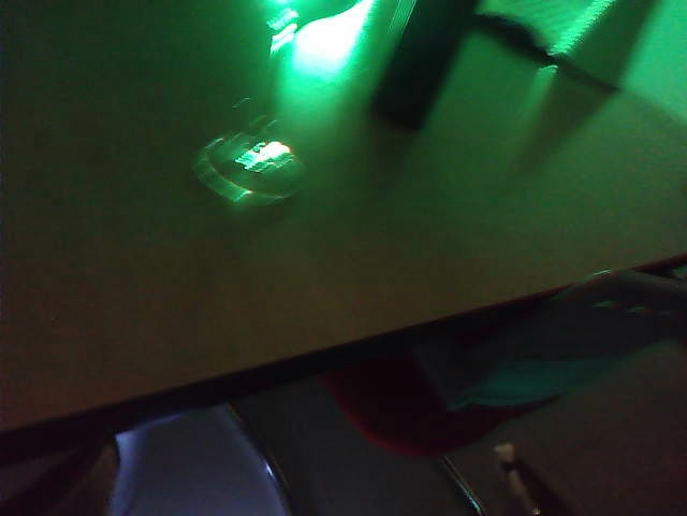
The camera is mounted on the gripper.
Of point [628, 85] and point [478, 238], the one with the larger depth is point [628, 85].
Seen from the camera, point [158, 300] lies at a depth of 25.5cm.
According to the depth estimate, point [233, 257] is 29.4cm from the camera.
